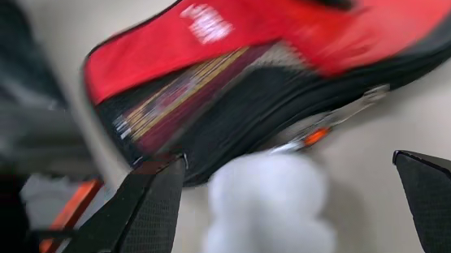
Question: Is the white logo more than 4 cm in width? (Y/N)
Answer: N

Question: I want to know how far the white logo is from the camera.
Answer: 19.5 cm

Question: How far are the white logo at (208,26) and the white fluffy charm at (268,242) from each other?
Answer: 13.2 cm

